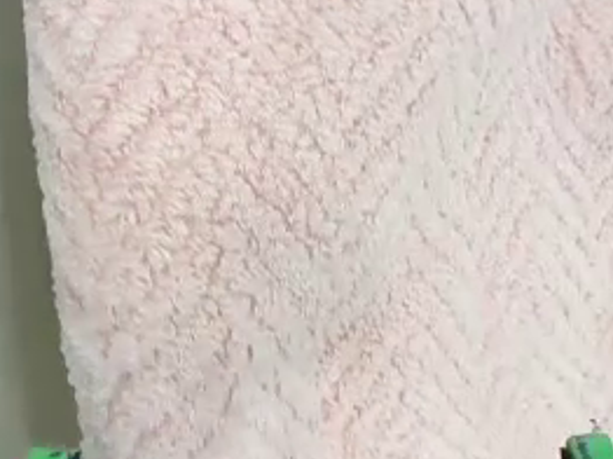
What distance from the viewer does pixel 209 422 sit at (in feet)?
0.547

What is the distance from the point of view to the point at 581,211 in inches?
8.10

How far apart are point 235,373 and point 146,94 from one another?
5.8 centimetres

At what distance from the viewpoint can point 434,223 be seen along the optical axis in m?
0.187

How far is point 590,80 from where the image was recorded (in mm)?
200

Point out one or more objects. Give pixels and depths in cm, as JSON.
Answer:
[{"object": "towel", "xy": [352, 237], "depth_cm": 17.8}]

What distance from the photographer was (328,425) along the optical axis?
0.178 metres

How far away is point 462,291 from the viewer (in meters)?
0.192

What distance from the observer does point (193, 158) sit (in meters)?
0.161

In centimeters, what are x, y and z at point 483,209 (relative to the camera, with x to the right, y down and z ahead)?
(4.1, -0.5, 19.2)

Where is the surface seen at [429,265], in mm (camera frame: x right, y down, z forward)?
(27, 8, 187)

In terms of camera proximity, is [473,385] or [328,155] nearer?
[328,155]

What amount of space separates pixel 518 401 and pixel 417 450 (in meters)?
0.031

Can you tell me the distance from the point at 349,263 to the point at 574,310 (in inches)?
2.68

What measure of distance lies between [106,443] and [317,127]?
7.6 cm

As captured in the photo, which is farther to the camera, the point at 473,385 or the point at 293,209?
the point at 473,385

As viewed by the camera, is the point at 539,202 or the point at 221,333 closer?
the point at 221,333

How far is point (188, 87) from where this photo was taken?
15.9 centimetres
